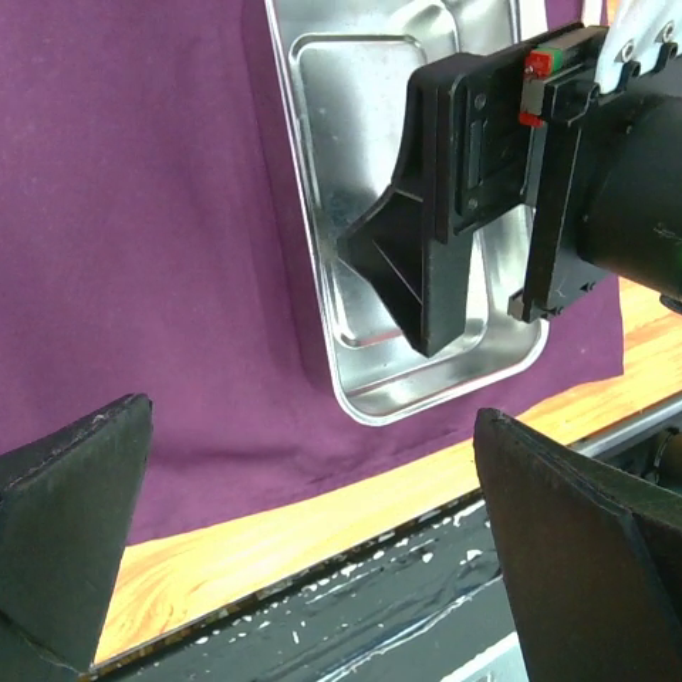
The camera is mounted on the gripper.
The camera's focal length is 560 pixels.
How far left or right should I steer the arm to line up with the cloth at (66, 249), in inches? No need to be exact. left 4
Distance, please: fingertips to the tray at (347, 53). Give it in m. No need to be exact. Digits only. 0.24
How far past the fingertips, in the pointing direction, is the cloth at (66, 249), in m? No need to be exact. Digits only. 0.11
